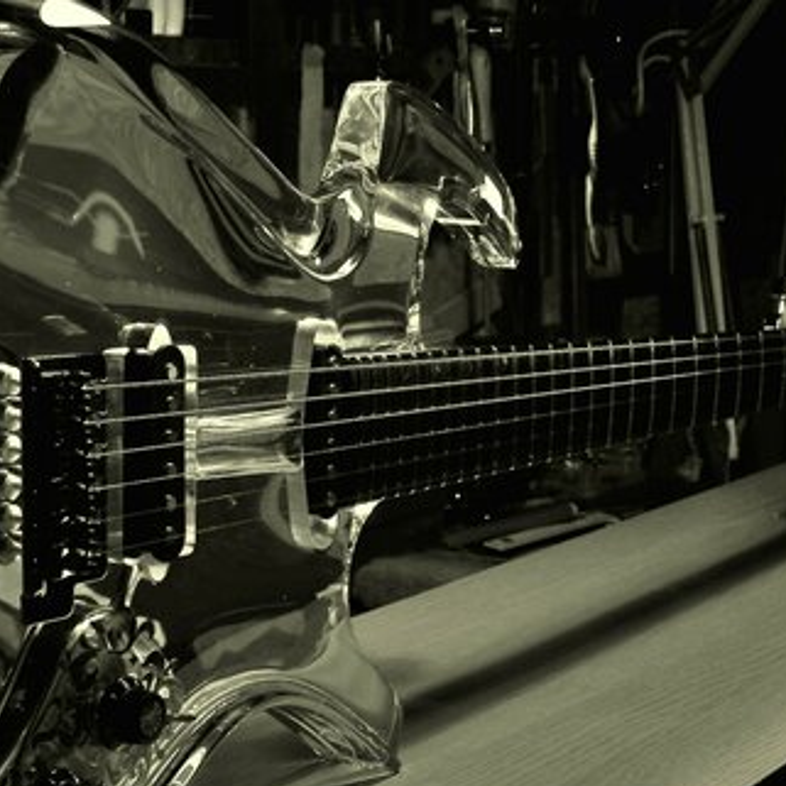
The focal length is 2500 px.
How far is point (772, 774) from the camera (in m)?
0.951
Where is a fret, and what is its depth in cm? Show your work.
Pixel: (512, 412)
Opposite edges: (508, 471), (512, 346)
Span in the image = √((512 - 508)² + (471 - 346)²) = 125 px
Physical span ≈ 5.1 cm
Distance = focal length × physical span / span in the image = 2500 × 5.1 / 125 = 102.0 cm
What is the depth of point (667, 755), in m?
0.972
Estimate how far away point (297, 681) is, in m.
0.917
